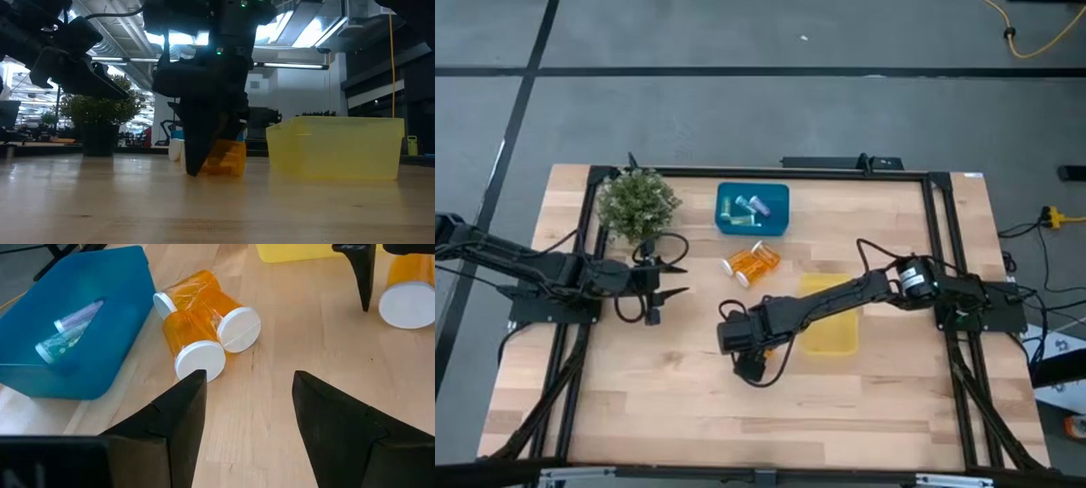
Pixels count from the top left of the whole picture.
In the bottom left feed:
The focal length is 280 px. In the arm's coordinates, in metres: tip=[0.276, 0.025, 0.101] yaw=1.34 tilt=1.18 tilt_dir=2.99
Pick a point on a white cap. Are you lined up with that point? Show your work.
White cap: at (413, 300)
Where the gripper would land if it went straight down: (275, 486)
Offset right in the picture ≈ 0.133 m
Offset up in the picture ≈ 0.123 m
Picture right, in the arm's axes = (cos(yaw), sin(yaw)) = (cos(1.34), sin(1.34)) = (0.229, 0.973)
Picture up, in the arm's axes = (-sin(yaw), cos(yaw)) = (-0.973, 0.229)
Move = offset right × picture right + offset up × picture up = 0.133 × (0.229, 0.973) + 0.123 × (-0.973, 0.229) = (-0.089, 0.158) m
Target = tip + move = (0.276, 0.025) + (-0.089, 0.158) = (0.187, 0.183) m
Distance to move = √((-0.089)² + 0.158²) = 0.181 m
Lined up (within 0.02 m)? 0.181 ≥ 0.02, so no
